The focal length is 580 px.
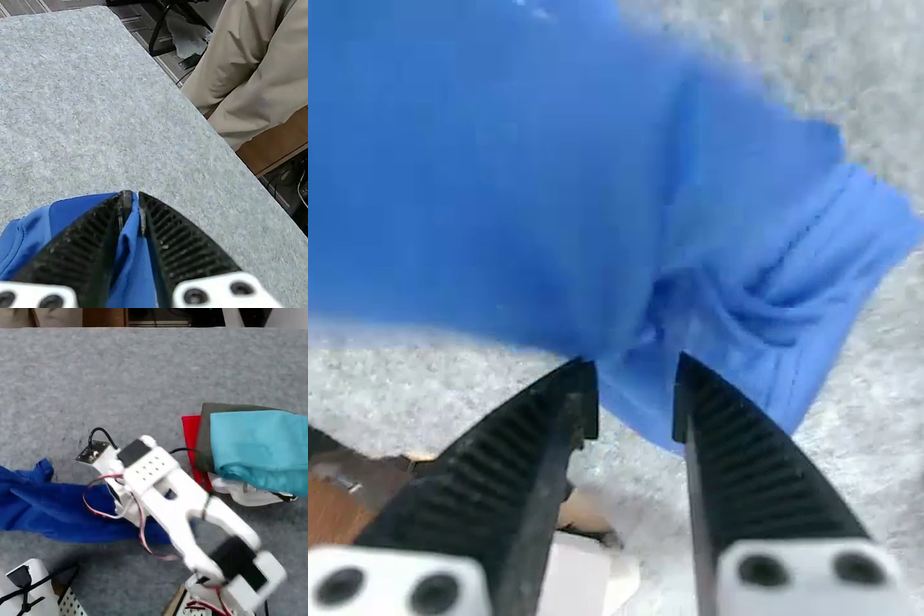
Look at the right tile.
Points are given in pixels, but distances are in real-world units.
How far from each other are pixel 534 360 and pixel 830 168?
0.103m

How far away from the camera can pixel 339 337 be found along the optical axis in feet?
0.608

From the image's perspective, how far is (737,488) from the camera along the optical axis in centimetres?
9.3

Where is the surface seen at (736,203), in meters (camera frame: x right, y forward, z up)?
(0.028, 0.133, 0.024)

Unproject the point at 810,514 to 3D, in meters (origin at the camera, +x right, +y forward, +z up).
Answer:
(0.029, 0.086, -0.030)

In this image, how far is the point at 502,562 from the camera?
81 millimetres

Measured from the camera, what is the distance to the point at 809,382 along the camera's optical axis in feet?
0.525

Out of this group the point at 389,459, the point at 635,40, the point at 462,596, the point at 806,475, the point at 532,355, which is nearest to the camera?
the point at 462,596

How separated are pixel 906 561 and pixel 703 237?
0.180 m

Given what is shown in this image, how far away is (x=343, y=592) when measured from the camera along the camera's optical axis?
75 mm

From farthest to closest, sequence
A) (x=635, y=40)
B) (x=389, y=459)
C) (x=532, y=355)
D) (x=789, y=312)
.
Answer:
(x=389, y=459), (x=532, y=355), (x=789, y=312), (x=635, y=40)

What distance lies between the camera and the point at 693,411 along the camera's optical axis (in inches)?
4.63

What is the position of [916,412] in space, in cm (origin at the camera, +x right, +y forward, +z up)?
(9.4, 18.2, -3.3)

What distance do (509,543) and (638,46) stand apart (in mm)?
93

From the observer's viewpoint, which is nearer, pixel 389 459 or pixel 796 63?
pixel 796 63

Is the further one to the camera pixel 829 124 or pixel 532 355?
pixel 532 355

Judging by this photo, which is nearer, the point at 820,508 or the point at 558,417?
the point at 820,508

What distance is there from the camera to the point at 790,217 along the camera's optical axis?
0.134 m

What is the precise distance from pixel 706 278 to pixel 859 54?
0.059 m

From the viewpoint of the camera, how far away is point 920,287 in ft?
0.501

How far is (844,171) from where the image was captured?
13.0 cm

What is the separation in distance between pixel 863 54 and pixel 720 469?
0.089 m

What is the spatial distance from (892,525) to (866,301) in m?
0.111
